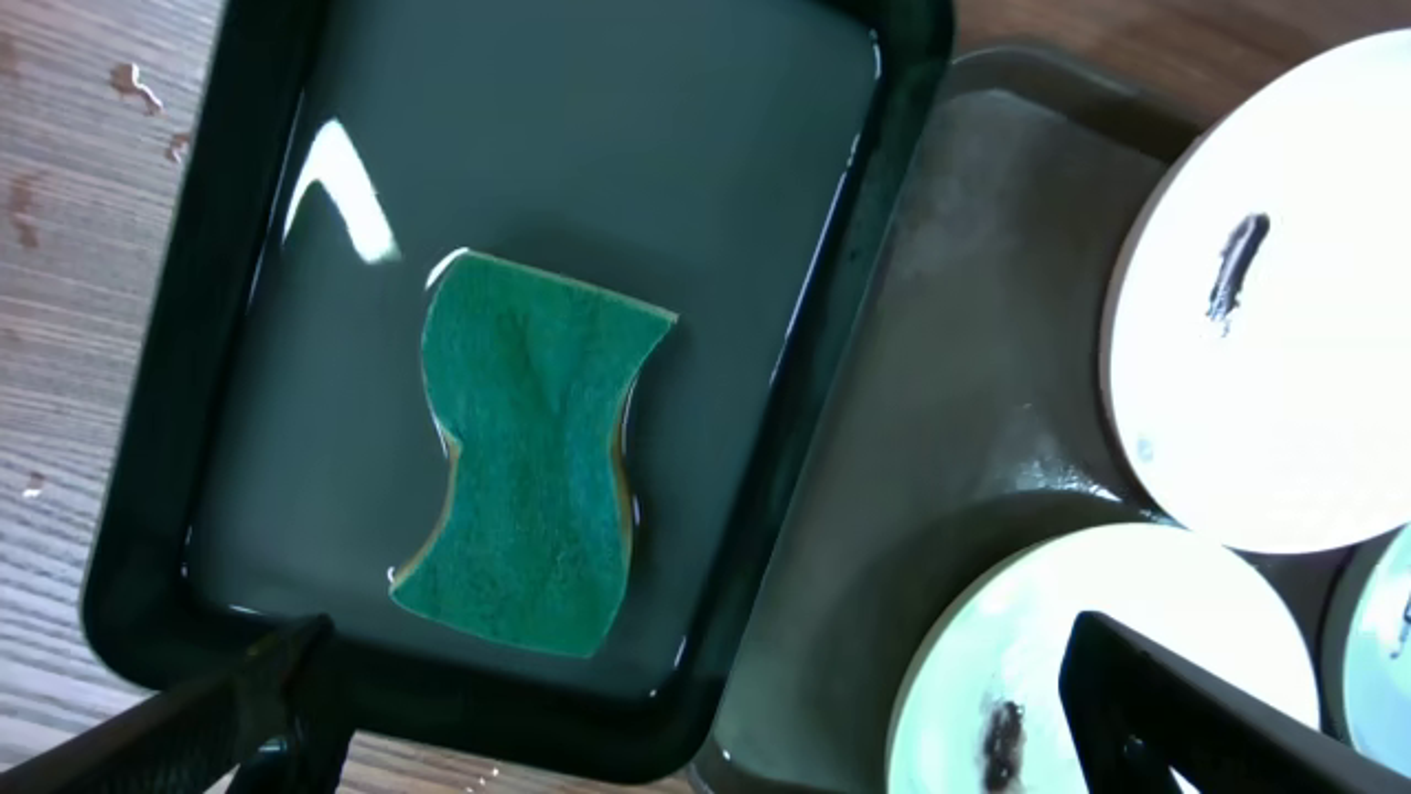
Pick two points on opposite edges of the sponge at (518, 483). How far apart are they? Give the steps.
Actual span ≈ 11.7 cm
Edges: (490, 641), (557, 275)
Apparent span = sqrt((557 - 490)^2 + (641 - 275)^2) = 372 px
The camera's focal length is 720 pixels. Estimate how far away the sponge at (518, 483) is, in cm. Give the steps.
Depth = focal length * actual span / apparent span = 720 * 11.7 / 372 = 22.6 cm
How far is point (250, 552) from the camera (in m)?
0.236
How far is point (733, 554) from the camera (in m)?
0.250
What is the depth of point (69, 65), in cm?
21.1
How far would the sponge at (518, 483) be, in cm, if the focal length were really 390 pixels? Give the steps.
Depth = focal length * actual span / apparent span = 390 * 11.7 / 372 = 12.3 cm
